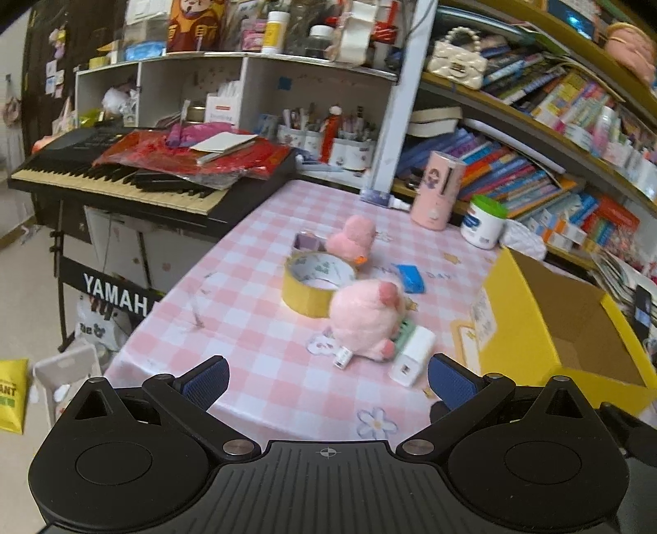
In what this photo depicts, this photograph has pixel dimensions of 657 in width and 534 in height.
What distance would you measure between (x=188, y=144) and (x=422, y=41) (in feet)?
1.881

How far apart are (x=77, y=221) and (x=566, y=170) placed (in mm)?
2351

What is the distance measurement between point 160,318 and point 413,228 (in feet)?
1.676

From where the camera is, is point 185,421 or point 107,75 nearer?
point 185,421

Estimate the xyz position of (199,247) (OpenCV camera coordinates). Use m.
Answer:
(-0.466, -0.129, 1.022)

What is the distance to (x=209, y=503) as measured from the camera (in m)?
0.041

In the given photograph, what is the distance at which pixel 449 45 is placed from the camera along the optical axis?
0.482m

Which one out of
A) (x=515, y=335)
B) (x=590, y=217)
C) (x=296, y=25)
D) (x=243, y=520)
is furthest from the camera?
(x=590, y=217)

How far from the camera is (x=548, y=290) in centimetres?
38.3

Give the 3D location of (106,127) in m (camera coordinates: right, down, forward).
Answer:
(-0.778, -0.546, 0.754)

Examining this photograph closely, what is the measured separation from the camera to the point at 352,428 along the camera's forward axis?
0.849 feet

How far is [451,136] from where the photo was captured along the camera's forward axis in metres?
0.667

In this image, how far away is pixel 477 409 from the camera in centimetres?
7.3

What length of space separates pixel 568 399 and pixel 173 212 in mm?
585

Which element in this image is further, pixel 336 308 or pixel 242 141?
pixel 242 141

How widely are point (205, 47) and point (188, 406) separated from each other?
0.934 metres

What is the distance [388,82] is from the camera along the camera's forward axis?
0.788 meters

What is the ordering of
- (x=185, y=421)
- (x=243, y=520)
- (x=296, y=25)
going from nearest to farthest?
1. (x=243, y=520)
2. (x=185, y=421)
3. (x=296, y=25)

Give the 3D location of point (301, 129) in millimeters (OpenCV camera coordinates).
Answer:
(-84, -457, 824)

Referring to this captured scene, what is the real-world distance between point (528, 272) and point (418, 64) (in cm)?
48.2

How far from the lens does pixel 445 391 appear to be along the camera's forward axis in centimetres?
11.9

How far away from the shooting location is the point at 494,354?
0.324m
